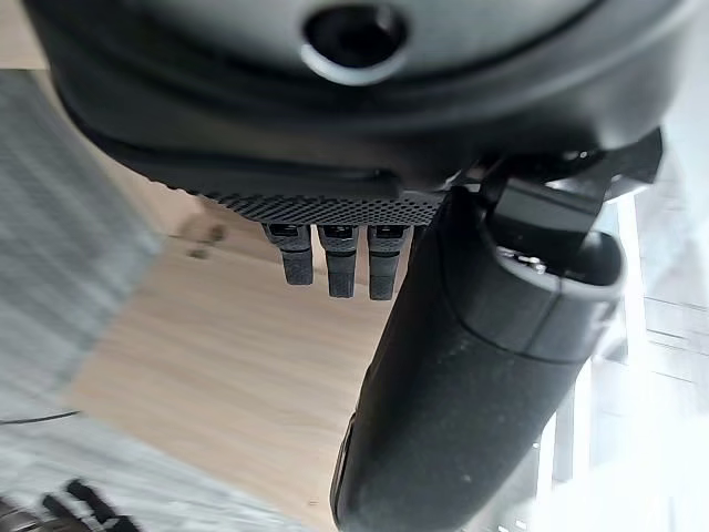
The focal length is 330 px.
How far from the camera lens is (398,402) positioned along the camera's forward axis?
0.261 feet

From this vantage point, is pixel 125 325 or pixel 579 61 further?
pixel 125 325

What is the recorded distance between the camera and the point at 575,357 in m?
0.07

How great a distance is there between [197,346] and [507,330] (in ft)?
2.70

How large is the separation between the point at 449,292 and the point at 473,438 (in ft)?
0.12

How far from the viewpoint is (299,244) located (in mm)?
145

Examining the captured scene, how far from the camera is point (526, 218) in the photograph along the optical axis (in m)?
0.06

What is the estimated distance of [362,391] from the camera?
0.10m

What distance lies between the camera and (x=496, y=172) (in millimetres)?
60

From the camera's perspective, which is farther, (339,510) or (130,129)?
(339,510)

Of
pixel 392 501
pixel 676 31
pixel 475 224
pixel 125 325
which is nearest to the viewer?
pixel 676 31

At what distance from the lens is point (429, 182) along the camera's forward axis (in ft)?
0.21

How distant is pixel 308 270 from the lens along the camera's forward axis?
0.17 m

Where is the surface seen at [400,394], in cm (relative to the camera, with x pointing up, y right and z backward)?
(-2.7, 0.7, -7.9)

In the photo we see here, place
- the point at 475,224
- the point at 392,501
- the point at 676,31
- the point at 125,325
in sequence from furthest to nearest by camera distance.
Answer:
the point at 125,325, the point at 392,501, the point at 475,224, the point at 676,31

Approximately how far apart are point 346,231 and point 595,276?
3.39 inches

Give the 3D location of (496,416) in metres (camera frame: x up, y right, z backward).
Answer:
(-0.030, 0.027, -0.073)

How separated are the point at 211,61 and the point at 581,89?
49 millimetres

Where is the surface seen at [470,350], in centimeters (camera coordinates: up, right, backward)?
(-1.5, 2.0, -6.7)

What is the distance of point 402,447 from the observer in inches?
3.27

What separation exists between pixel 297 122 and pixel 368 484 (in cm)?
9.3

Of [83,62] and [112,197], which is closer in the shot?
[83,62]
